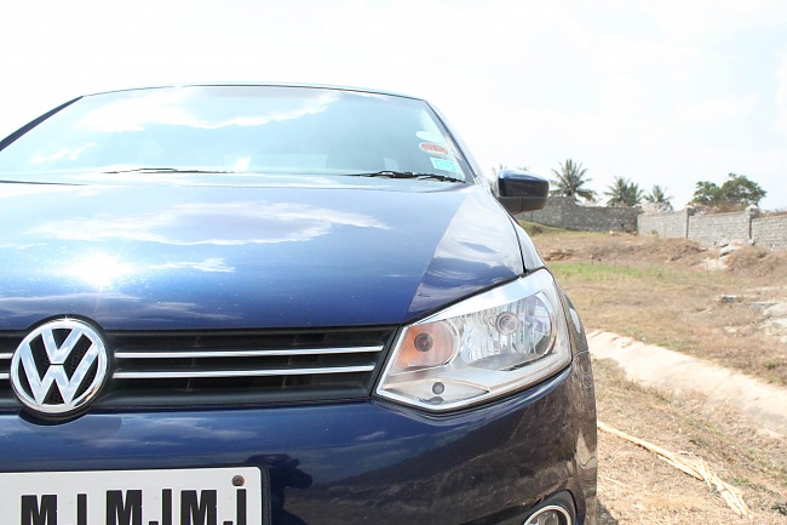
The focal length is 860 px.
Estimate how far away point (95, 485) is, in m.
1.567
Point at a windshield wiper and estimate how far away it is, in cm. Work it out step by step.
Pixel: (166, 171)
Opposite edges: (104, 172), (233, 172)
Apparent span = 233 - 104 = 129 px
Physical span ≈ 37.7 cm
Depth = focal length · physical span / apparent span = 860 · 37.7 / 129 = 251.3 cm
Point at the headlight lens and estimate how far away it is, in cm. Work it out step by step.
Pixel: (481, 347)
Opposite edges: (377, 393), (563, 310)
Apparent span = √((563 - 377)² + (393 - 310)²) = 204 px
Physical span ≈ 42.3 cm
Depth = focal length · physical span / apparent span = 860 · 42.3 / 204 = 178.3 cm
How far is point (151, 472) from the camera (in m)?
1.572
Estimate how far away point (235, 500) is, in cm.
159.6
